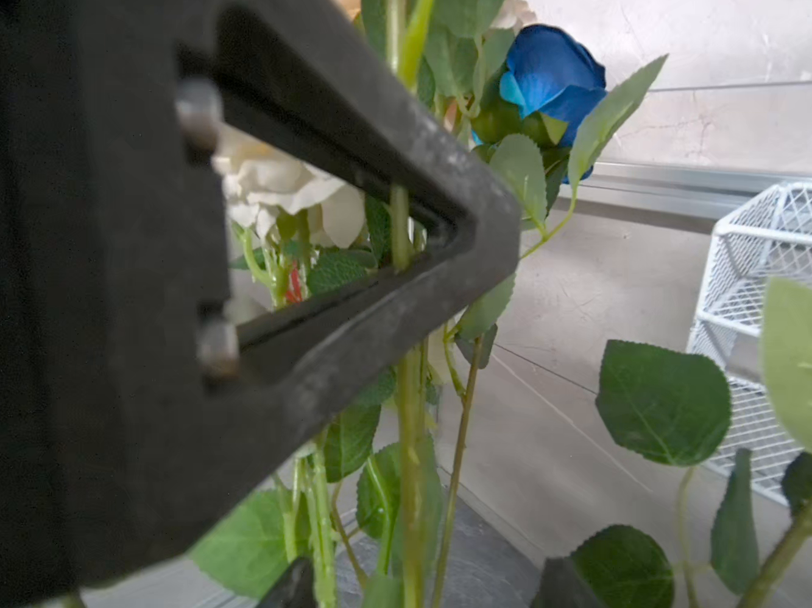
**Would you say the deep blue rose or the white bloom located at (283, 190) is farther from the camera?**
The deep blue rose

**Edge to edge, how wide is the large leaf located at (665, 400)? Round it.**
Approx. 4 centimeters

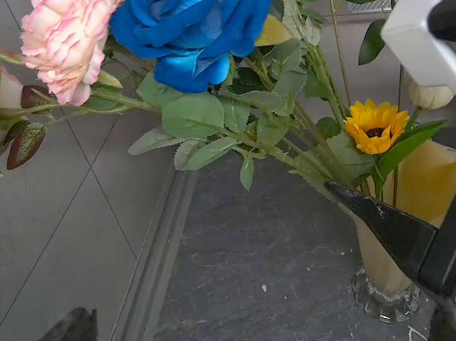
**Edge to edge, how wide is the sunflower located at (375, 122)? Round it.**
Approx. 5 centimeters

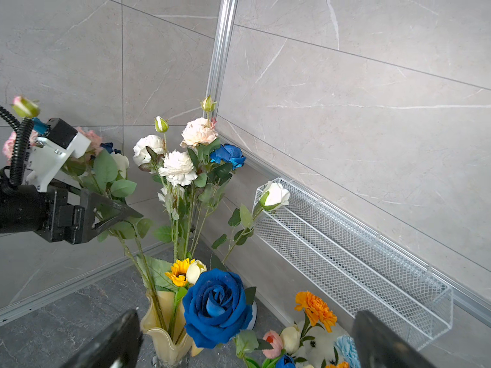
**Edge to edge, how wide is the large blue rose located at (218, 312)? Round it.**
Approx. 6 centimeters

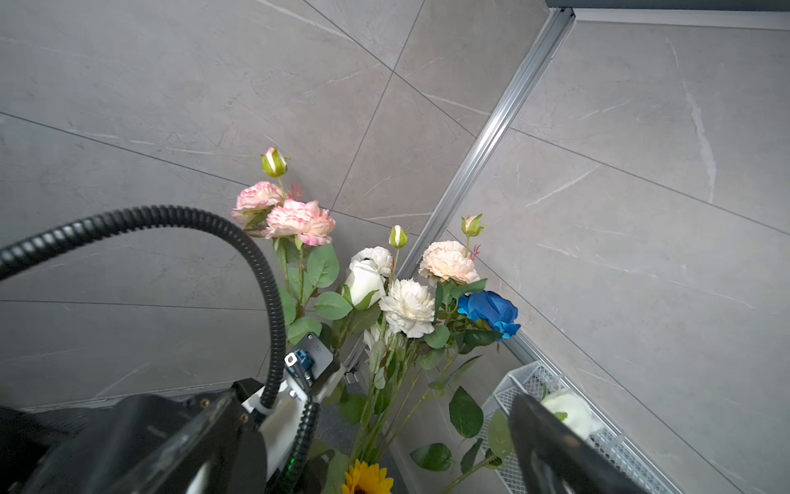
**Edge to edge, how wide is the white bloom located at (407, 306)? Round it.**
Approx. 6 centimeters

